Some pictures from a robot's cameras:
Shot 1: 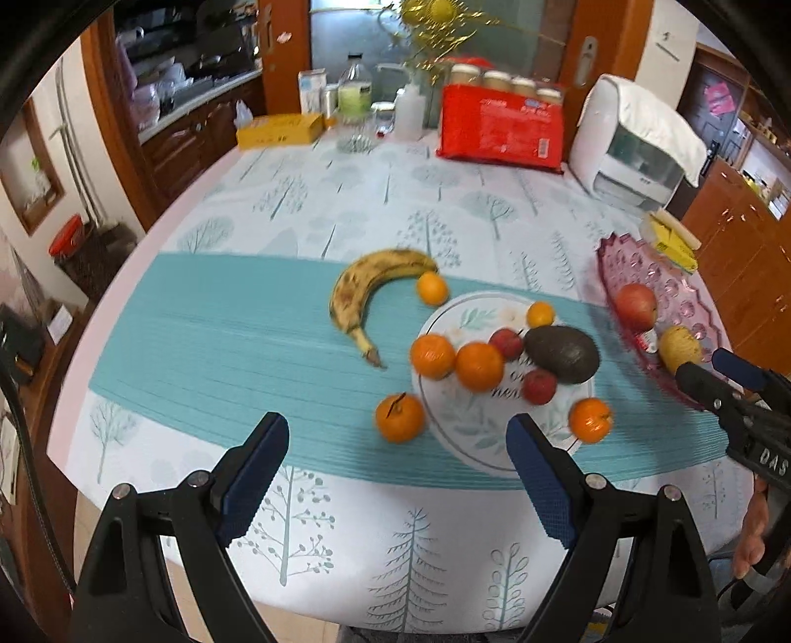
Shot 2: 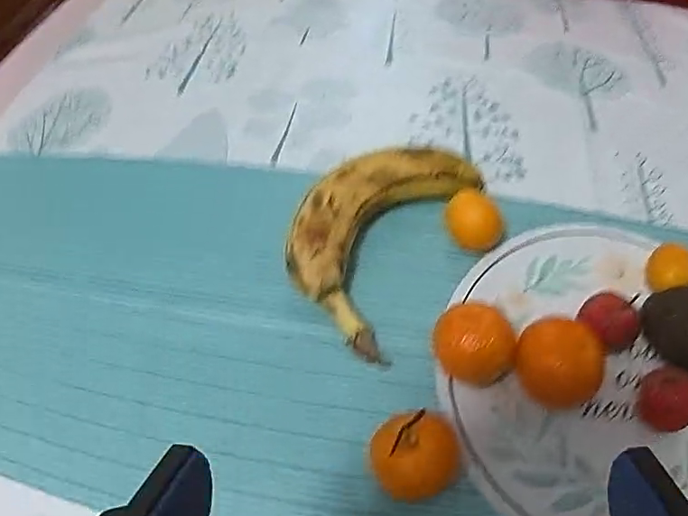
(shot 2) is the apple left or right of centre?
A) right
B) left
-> A
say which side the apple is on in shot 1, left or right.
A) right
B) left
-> A
